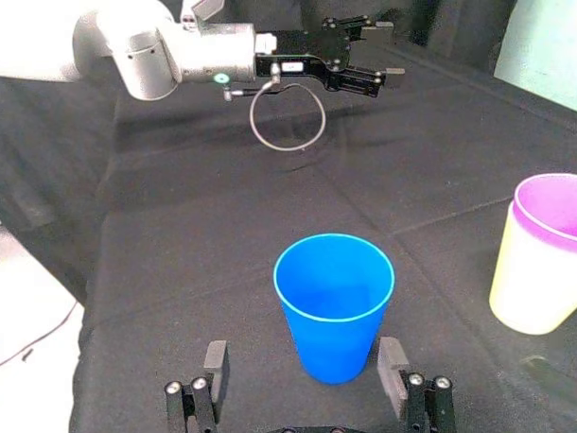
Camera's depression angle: 39 deg
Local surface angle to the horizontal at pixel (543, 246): 86 deg
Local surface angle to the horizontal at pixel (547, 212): 78 deg
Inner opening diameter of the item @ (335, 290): 6.0cm
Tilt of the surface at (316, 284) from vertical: 7 deg
